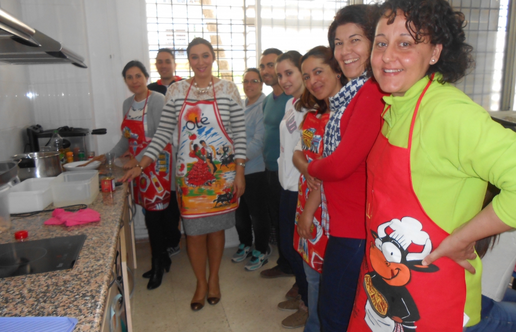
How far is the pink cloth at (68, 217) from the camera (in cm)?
134.9
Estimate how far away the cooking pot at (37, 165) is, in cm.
183.8
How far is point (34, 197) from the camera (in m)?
1.466
